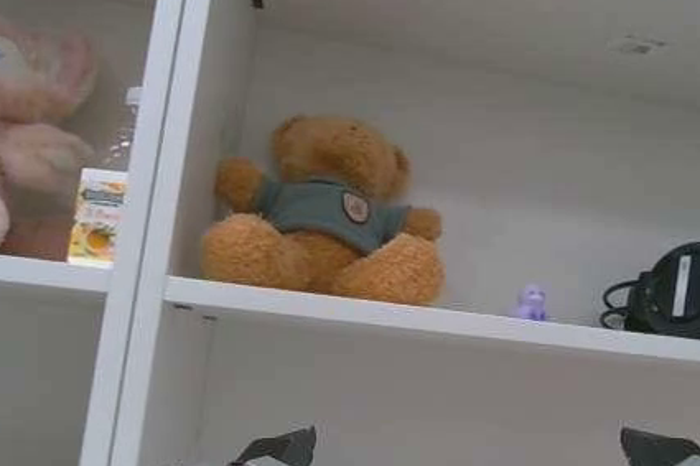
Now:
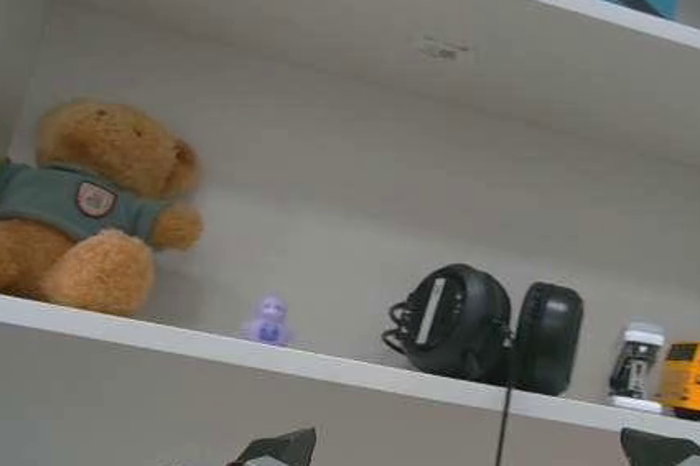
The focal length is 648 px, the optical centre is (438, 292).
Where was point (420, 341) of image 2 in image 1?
[677, 314]
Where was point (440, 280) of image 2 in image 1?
[685, 257]
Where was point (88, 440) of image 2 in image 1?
[334, 429]
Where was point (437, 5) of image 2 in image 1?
[655, 6]
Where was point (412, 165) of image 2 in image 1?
[592, 154]
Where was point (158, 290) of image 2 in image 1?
hidden
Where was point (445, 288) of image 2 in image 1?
[693, 265]
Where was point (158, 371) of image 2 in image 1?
[389, 361]
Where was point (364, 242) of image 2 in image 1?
[558, 229]
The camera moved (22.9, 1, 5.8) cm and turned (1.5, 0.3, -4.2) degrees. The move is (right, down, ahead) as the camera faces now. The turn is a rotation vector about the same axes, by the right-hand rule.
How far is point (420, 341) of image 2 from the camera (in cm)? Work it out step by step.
Match in image 1: (677, 314)
Lens distortion: small
Without the rotation = (677, 314) rotated by (-1.5, -0.3, 4.2) degrees = (671, 348)
Shift in x = 671 - 420 = 251 px
Pixels from centre = 671 - 438 = 233 px
Depth = (focal length × move right - pixels from centre × move ahead) / shift = (648 × 22.9 - 233 × 5.8) / 251 = (14839.2 - 1351.4) / 251 = 13487.8 / 251 = 53.7 cm
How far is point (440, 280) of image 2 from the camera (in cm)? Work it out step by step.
Match in image 1: (685, 257)
Lens distortion: small
Without the rotation = (685, 257) rotated by (-1.5, -0.3, 4.2) degrees = (682, 292)
Shift in x = 682 - 440 = 242 px
Pixels from centre = 682 - 438 = 244 px
Depth = (focal length × move right - pixels from centre × move ahead) / shift = (648 × 22.9 - 244 × 5.8) / 242 = (14839.2 - 1415.2) / 242 = 13424 / 242 = 55.5 cm
